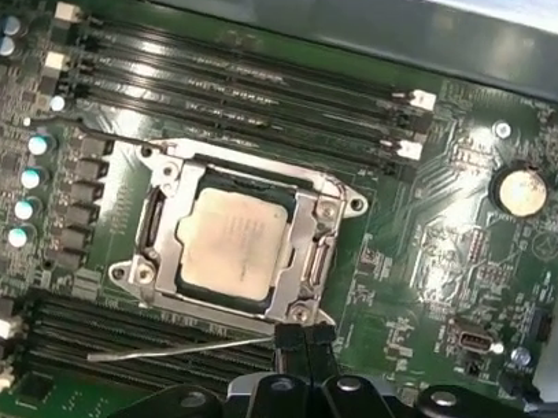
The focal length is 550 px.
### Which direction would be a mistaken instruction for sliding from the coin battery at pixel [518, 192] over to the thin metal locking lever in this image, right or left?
Right.

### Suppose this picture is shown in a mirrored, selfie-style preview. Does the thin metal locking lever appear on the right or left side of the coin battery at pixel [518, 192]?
Right.

